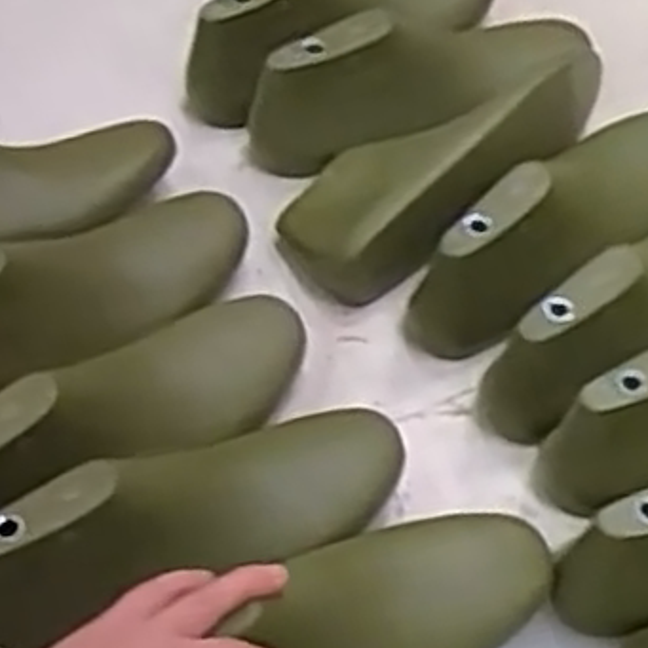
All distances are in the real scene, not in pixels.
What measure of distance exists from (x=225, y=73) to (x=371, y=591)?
40.5 cm

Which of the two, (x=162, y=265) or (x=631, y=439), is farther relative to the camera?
(x=162, y=265)

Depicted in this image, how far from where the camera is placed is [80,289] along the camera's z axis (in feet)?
2.512

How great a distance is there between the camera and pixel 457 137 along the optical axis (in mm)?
833

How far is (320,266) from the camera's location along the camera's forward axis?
81.6 cm

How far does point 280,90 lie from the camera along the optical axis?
84.6 cm

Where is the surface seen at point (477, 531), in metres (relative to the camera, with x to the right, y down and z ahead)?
(0.082, 0.110, 0.689)

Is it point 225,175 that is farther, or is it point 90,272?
point 225,175

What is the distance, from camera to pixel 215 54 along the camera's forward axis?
2.924 ft

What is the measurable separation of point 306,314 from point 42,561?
259mm

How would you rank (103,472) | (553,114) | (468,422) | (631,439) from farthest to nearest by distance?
(553,114) > (468,422) > (631,439) > (103,472)

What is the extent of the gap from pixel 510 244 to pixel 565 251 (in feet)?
0.117

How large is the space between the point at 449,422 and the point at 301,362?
95mm

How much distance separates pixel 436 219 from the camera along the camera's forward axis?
81.1 centimetres

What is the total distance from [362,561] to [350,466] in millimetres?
77

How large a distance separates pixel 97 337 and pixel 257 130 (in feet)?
0.609

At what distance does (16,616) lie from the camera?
60.5 cm

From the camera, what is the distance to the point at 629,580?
658mm

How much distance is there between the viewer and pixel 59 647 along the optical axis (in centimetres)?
55.1

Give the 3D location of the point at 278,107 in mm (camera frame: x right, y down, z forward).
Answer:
(-30, -141, 857)

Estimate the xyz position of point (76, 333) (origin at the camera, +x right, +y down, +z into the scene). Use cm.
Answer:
(-14.6, 0.6, 76.4)

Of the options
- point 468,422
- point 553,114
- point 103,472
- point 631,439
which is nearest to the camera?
point 103,472

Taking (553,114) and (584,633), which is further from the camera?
(553,114)
